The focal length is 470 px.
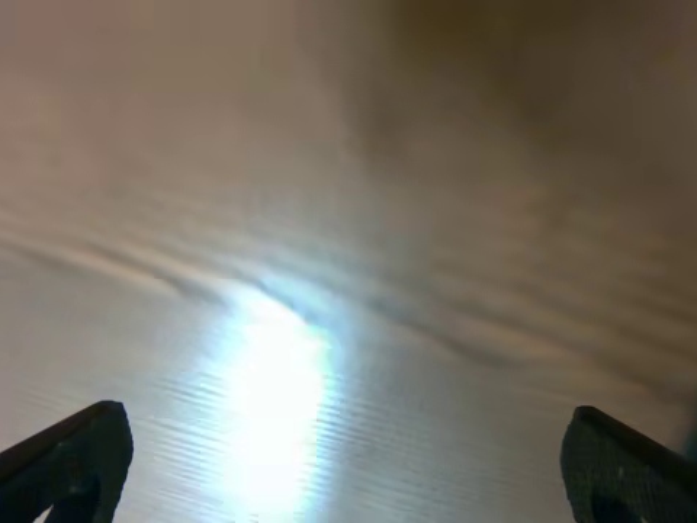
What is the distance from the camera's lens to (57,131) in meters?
0.222

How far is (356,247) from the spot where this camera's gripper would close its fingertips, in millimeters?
132

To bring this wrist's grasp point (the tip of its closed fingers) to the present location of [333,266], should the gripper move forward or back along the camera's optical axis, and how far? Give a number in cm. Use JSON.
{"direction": "forward", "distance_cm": 12.8}

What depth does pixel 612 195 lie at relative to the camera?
206 mm

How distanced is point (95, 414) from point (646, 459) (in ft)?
0.300

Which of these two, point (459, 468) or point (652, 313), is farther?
point (459, 468)

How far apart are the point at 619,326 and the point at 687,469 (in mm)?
168

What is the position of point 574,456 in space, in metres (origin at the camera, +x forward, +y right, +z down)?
(0.091, 0.044, 0.038)

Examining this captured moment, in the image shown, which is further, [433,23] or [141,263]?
[141,263]

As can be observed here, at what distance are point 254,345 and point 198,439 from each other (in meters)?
0.064

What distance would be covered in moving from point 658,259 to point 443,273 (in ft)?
0.311

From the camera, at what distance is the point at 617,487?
7.7 cm

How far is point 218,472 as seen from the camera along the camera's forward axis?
0.251 meters

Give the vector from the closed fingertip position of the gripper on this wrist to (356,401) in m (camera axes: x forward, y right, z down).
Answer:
(0.141, 0.006, 0.036)

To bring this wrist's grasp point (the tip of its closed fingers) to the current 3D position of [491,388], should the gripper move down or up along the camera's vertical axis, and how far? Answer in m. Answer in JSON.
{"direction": "down", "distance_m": 0.027}

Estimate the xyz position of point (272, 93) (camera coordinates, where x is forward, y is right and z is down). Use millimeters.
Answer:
(211, -34, -75)

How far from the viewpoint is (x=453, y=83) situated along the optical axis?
0.203 meters

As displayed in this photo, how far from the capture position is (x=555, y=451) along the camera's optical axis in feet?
0.760

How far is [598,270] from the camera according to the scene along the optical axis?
8.39 inches

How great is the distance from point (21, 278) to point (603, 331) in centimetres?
28.8

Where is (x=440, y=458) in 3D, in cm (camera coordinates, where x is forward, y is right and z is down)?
(23.8, 4.6, 9.9)

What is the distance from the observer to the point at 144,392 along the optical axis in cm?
24.5

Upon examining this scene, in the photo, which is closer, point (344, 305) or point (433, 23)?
point (433, 23)

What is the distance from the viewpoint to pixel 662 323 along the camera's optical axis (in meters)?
0.215

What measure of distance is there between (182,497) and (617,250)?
0.835 feet
